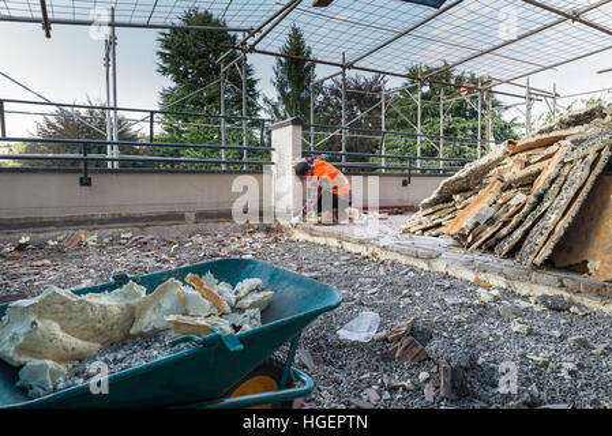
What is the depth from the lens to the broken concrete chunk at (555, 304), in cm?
284.0
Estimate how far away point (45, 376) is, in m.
1.245
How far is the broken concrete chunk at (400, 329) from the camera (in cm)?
234.8
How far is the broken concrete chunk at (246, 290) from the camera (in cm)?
202.3
